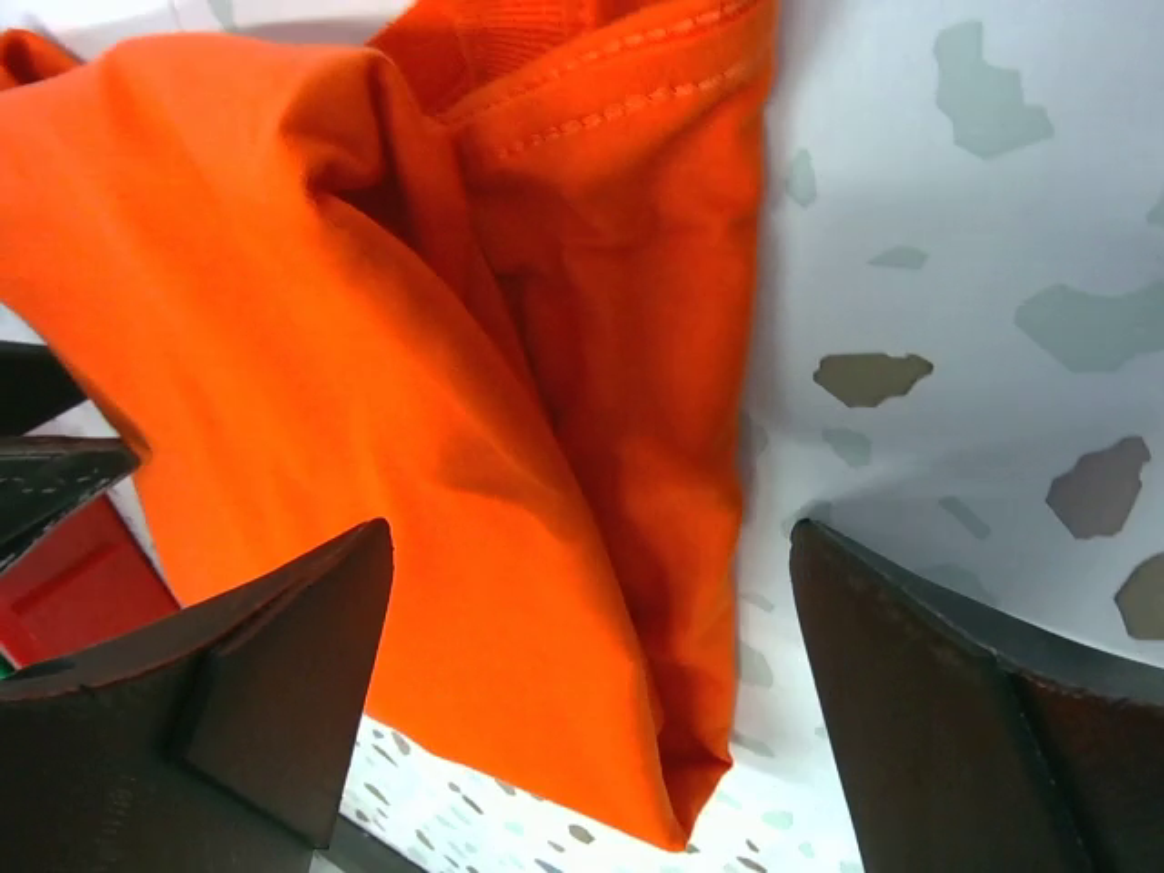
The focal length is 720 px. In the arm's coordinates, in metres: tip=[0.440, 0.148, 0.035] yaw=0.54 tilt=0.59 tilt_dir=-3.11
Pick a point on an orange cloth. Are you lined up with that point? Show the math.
Orange cloth: at (430, 290)
Going straight down, the gripper lands at: (589, 533)
Offset right in the picture ≈ -0.017 m
Offset up in the picture ≈ 0.057 m
Picture right, in the arm's axes = (cos(yaw), sin(yaw)) = (cos(0.54), sin(0.54)) = (0.858, 0.514)
Picture up, in the arm's axes = (-sin(yaw), cos(yaw)) = (-0.514, 0.858)
Move = offset right * picture right + offset up * picture up = -0.017 * (0.858, 0.514) + 0.057 * (-0.514, 0.858) = (-0.044, 0.040) m
New position = tip + move = (0.440, 0.148) + (-0.044, 0.040) = (0.396, 0.188) m
Length of the move = sqrt((-0.044)^2 + 0.040^2) = 0.059 m
Lined up (within 0.02 m)? 0.059 >= 0.02, so no
